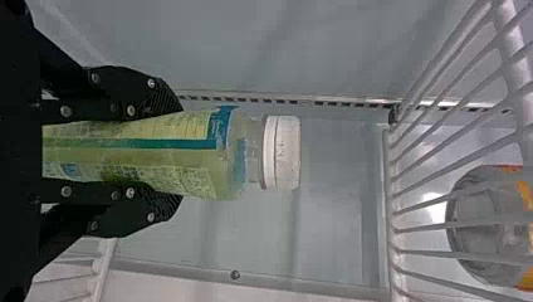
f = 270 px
Approaching the bottle located at [200, 152] to sweep it over to the white cap located at [282, 141]: come at it from the left or right, in camera terms?
=> left
Which way in the image should the white cap located at [282, 141] be dragged so it ends up nearer the bottle located at [200, 152], left or right?
=> left
